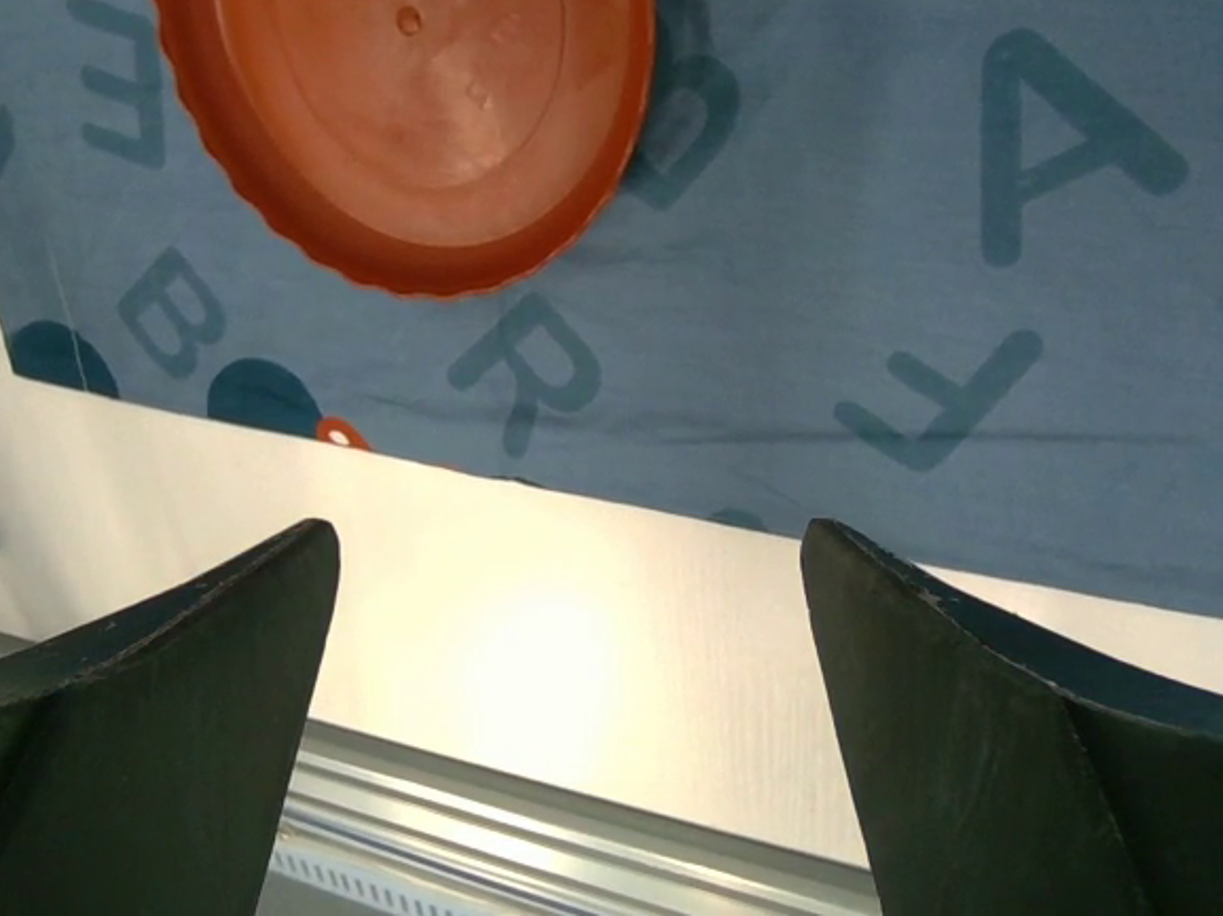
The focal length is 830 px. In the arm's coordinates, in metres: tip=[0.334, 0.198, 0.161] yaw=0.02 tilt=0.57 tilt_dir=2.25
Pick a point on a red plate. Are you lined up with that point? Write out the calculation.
Red plate: at (411, 79)
Going straight down, the gripper lands at: (731, 307)
Offset right in the picture: about -0.111 m
Offset up in the picture: about 0.067 m
Picture right, in the arm's axes = (cos(yaw), sin(yaw)) = (cos(0.02), sin(0.02)) = (1.000, 0.020)
Picture up, in the arm's axes = (-sin(yaw), cos(yaw)) = (-0.020, 1.000)
Move = offset right * picture right + offset up * picture up = -0.111 * (1.000, 0.020) + 0.067 * (-0.020, 1.000) = (-0.112, 0.065) m
New position = tip + move = (0.334, 0.198) + (-0.112, 0.065) = (0.222, 0.263) m
Length of the move = sqrt((-0.112)^2 + 0.065^2) = 0.129 m
Lined up (within 0.02 m)? 0.129 >= 0.02, so no
